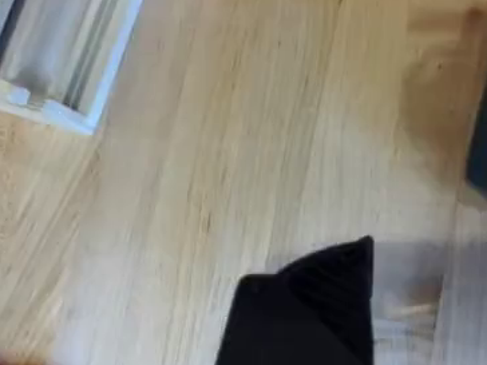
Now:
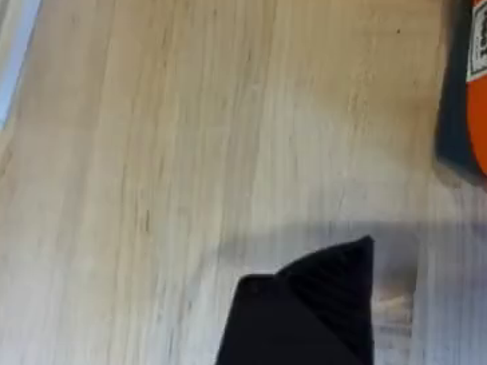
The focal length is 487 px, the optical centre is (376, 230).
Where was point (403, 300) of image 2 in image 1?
[428, 307]
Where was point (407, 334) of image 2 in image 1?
[430, 339]
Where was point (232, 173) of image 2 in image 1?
[284, 184]
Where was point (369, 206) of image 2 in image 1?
[403, 221]
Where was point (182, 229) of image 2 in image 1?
[238, 230]
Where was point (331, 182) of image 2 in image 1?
[370, 197]
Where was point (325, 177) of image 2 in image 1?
[366, 192]
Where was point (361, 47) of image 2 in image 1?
[405, 79]
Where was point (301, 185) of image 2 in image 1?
[344, 198]
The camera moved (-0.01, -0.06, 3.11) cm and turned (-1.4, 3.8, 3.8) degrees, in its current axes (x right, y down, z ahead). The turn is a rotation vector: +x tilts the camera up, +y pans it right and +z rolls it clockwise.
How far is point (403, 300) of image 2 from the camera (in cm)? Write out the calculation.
In image 1: (428, 307)
Lens distortion: small
Without the rotation = (428, 307) rotated by (1.4, -3.8, -3.8) degrees = (400, 292)
Shift in y = 292 - 300 = -8 px, too small to triangulate
Depth by eye: about 25.5 cm
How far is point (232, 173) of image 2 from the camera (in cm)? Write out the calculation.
In image 1: (284, 184)
Lens distortion: small
Without the rotation = (284, 184) rotated by (1.4, -3.8, -3.8) degrees = (247, 179)
Shift in x = 247 - 232 = 15 px
Pixels from centre = 247 - 376 = -129 px
Depth = (focal length * move right - pixels from centre * move ahead) / shift = (487 * (-0.01) - (-129) * 3.11) / 15 = (-4.87 - (-401.19)) / 15 = 396.32 / 15 = 26.4 cm
